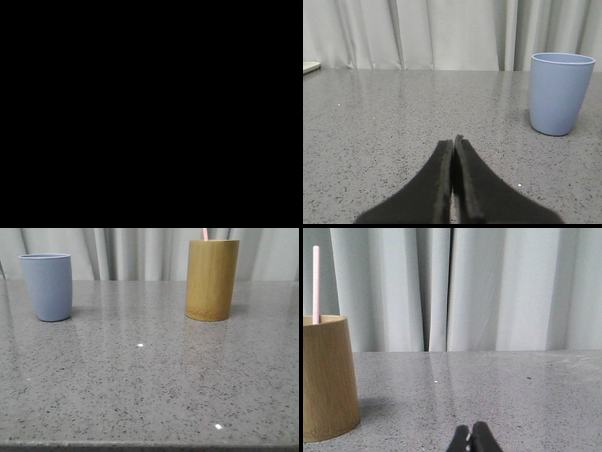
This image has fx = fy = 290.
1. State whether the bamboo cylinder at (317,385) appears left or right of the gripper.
left
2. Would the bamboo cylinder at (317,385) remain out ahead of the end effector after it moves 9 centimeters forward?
yes
